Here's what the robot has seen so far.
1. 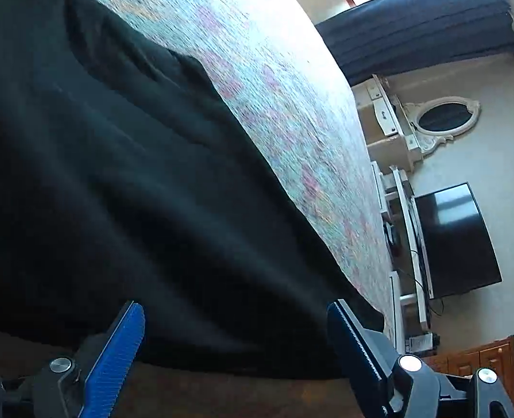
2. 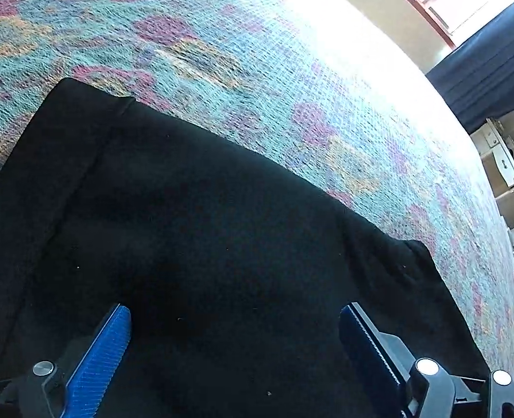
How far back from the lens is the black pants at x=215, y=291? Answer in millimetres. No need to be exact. About 138 mm.
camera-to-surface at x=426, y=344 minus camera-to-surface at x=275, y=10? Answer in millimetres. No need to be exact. About -208 mm.
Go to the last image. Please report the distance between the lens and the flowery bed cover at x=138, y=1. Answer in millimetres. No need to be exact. About 231 mm.
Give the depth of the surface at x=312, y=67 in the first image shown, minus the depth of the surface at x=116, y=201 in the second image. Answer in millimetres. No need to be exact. 628 mm.
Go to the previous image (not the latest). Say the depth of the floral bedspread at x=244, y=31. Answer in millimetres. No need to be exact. About 407 mm.
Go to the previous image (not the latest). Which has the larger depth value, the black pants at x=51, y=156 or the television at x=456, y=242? The television.
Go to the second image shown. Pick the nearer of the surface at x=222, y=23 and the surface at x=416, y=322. The surface at x=416, y=322.
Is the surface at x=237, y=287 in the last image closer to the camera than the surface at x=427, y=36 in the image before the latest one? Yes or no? Yes.
